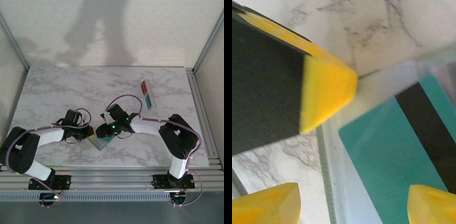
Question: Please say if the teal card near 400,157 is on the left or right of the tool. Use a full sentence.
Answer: Horizontally, the teal card near 400,157 is offset from the gripper to the right.

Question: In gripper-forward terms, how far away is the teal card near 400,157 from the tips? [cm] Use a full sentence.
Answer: Along the gripper's pointing direction, the teal card near 400,157 lies ahead of the fingertips by 2.1 centimetres.

